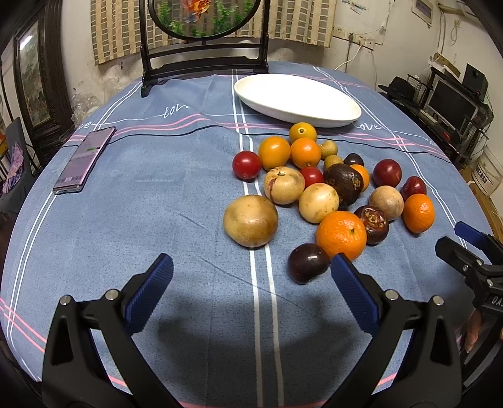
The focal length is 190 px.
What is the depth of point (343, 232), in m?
0.135
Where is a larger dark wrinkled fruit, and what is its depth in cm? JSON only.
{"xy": [343, 177], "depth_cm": 17.0}
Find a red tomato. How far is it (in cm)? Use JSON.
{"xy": [247, 163], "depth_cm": 19.7}
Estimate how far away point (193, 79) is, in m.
0.444
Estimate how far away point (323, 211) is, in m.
0.161
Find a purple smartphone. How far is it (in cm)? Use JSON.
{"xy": [93, 142], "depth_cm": 24.9}
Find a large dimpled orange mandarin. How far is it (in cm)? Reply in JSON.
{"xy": [273, 149], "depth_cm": 20.6}
